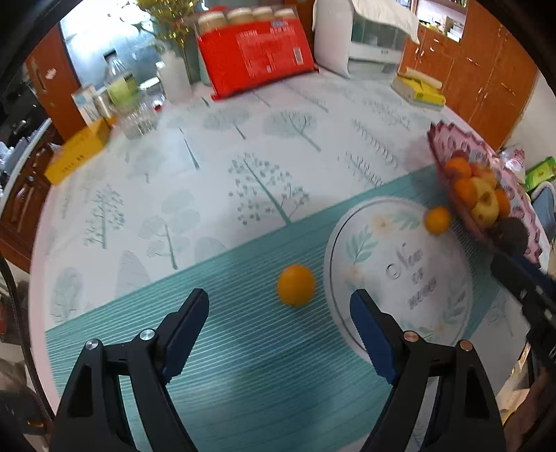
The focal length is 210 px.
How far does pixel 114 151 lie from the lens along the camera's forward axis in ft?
1.021

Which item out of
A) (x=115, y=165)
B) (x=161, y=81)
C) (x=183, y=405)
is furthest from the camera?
(x=161, y=81)

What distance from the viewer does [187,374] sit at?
152 mm

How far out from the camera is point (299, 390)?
147 mm

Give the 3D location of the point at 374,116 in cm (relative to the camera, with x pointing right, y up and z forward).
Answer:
(19.2, 23.3, 33.8)

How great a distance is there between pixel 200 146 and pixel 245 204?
0.465 ft

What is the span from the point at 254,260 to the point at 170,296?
3.66 inches

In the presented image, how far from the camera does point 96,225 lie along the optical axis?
23.0 centimetres

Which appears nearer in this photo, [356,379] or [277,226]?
[356,379]

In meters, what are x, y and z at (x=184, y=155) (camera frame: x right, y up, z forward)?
(-0.137, 0.120, 0.283)

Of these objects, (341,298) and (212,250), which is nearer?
(341,298)

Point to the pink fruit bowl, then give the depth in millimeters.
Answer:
[448, 142], 242 millimeters

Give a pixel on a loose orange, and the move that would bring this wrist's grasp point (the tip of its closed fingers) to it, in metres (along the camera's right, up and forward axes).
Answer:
(296, 284), offset (0.016, -0.004, 0.035)

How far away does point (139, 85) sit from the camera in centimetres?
33.5

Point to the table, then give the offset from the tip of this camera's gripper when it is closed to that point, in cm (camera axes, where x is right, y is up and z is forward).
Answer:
(215, 180), offset (-7.6, 10.4, 12.5)

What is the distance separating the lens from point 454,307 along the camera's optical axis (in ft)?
0.562

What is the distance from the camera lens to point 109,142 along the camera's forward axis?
33.3 centimetres

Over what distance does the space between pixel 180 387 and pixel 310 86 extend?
22.17 inches

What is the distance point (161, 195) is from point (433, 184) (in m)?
0.390

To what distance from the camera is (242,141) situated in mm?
292
